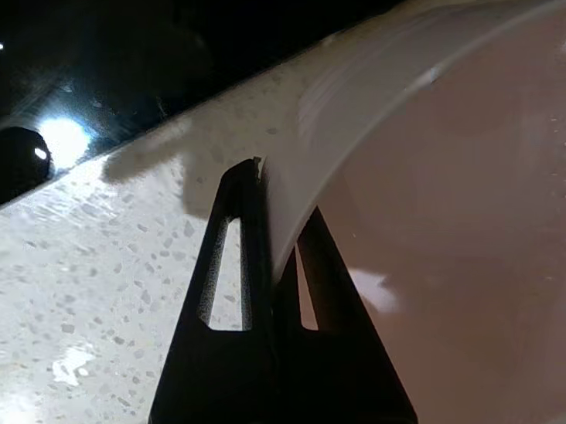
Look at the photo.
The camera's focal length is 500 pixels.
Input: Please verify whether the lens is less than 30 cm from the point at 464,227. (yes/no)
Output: yes
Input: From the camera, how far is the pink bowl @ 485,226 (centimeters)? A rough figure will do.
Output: 19 cm
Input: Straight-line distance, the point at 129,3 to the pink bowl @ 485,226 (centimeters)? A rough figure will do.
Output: 14 cm
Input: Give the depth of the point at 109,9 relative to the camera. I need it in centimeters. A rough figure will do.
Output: 16 cm
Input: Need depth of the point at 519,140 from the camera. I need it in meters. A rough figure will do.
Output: 0.18 m
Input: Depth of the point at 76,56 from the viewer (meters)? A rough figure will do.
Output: 0.16 m
